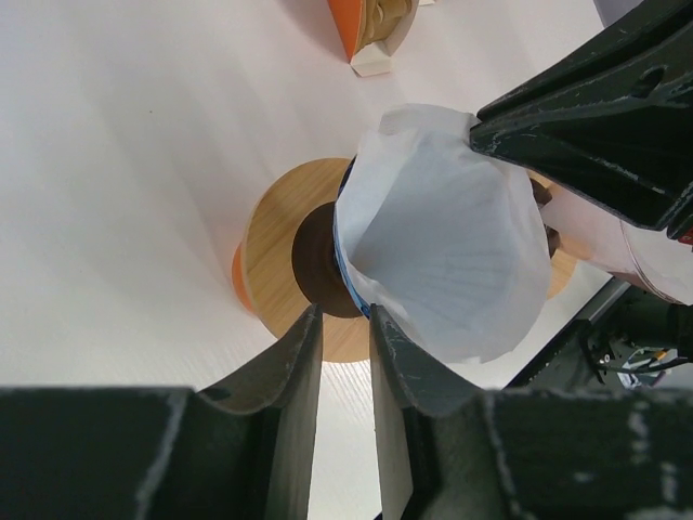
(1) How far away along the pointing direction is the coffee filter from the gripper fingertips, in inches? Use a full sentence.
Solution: Depth-wise, along the approach, the coffee filter lies in front of the fingers by 2.3 inches.
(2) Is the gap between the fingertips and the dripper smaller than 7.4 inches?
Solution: Yes
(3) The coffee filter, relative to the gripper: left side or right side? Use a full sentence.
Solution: To line up with the coffee filter, the gripper must shift right.
